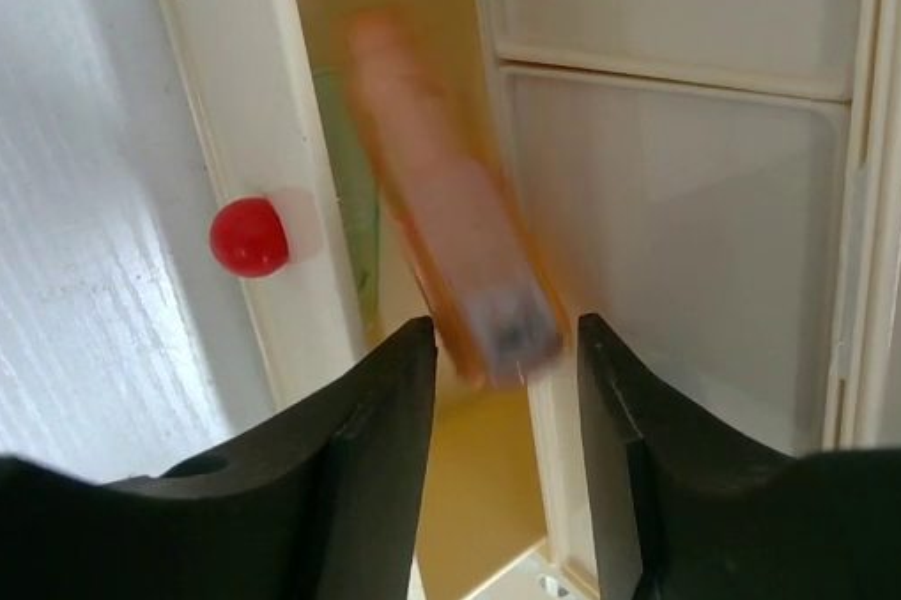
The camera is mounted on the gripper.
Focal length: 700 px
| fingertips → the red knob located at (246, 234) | 2.6in |
